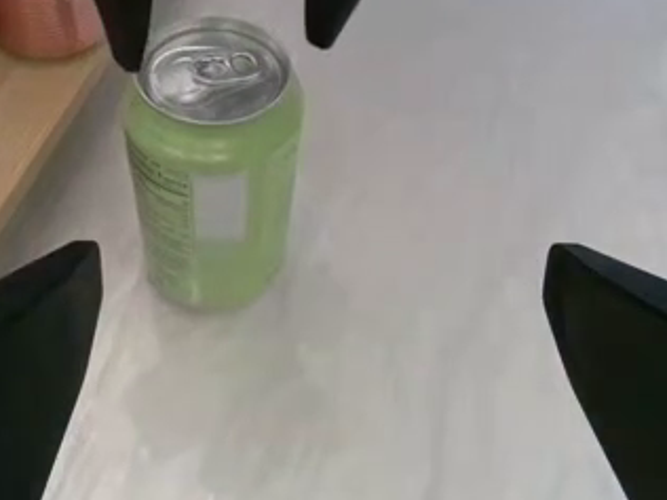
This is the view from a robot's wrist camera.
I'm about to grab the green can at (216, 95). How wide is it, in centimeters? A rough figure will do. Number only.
6
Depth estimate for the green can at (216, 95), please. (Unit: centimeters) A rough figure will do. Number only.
23
